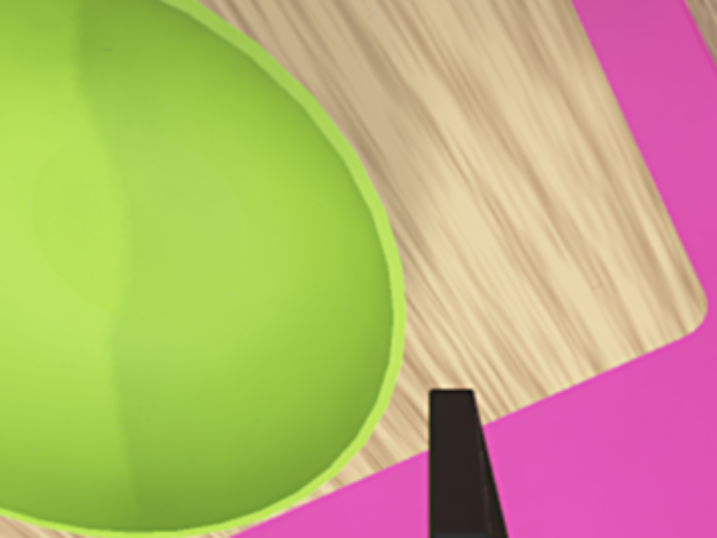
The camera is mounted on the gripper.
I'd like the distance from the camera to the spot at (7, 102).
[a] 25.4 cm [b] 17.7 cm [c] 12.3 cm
b
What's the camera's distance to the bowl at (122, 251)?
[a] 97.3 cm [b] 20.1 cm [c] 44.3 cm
b
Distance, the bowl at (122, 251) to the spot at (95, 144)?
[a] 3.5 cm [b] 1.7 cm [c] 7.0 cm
a
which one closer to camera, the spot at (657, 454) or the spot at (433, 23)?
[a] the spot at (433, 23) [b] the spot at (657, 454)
a
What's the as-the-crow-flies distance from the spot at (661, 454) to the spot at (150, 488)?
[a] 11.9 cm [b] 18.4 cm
b
